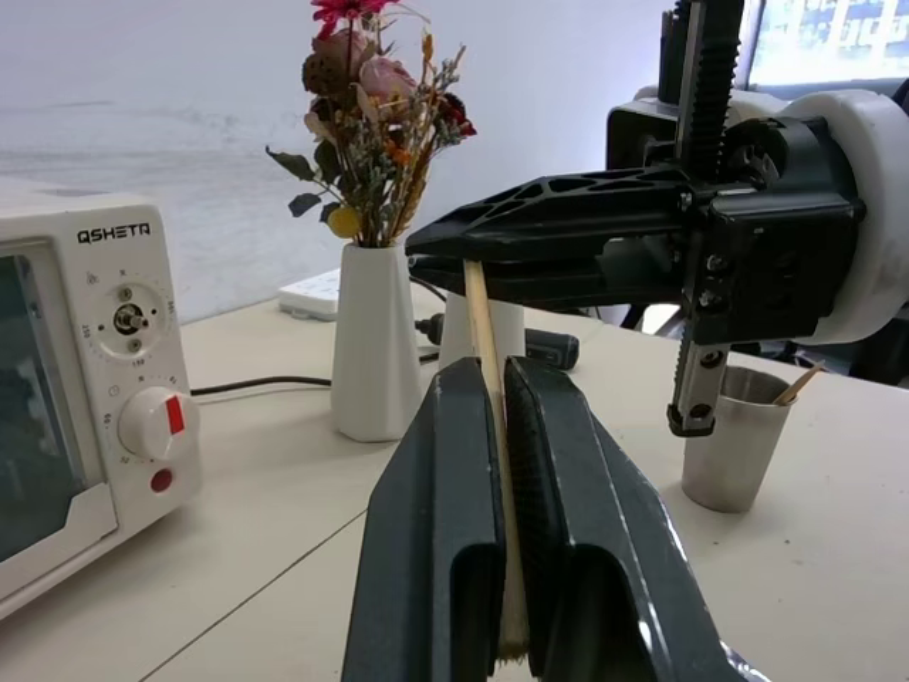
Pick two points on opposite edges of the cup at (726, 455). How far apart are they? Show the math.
Real size ≈ 9.6 cm
Edge pixels: (707, 506), (760, 373)
Apparent size = √((760 - 707)² + (506 - 373)²) = 143 px
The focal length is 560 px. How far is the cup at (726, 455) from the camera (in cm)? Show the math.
Depth = focal length · real size / apparent size = 560 · 9.6 / 143 = 37.6 cm
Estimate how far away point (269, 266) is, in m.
0.752
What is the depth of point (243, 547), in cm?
32.9
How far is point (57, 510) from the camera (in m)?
0.256
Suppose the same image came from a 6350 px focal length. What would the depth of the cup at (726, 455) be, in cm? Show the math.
Depth = focal length · real size / apparent size = 6350 · 9.6 / 143 = 426.3 cm
